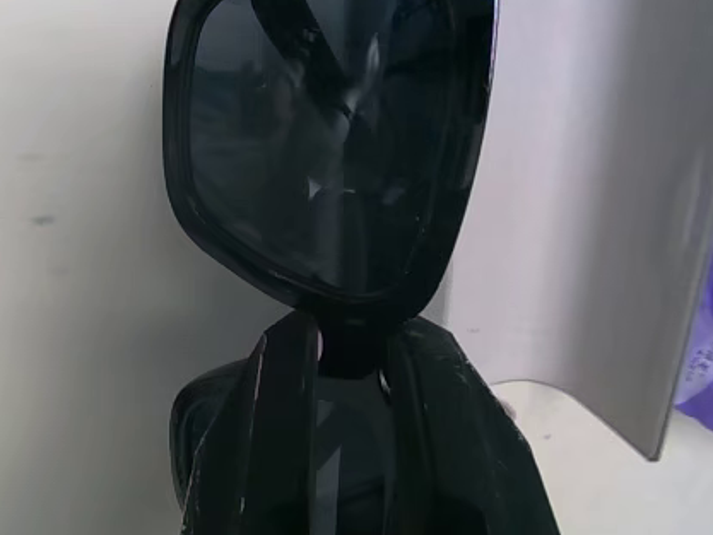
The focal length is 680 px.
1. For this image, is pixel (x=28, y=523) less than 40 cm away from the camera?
yes
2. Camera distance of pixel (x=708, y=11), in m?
0.182 m
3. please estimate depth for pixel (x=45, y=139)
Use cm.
15.0 cm
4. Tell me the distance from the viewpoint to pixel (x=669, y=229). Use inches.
7.9 in
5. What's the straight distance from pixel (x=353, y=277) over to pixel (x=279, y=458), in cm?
4.4 cm
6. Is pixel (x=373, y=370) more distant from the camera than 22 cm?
no
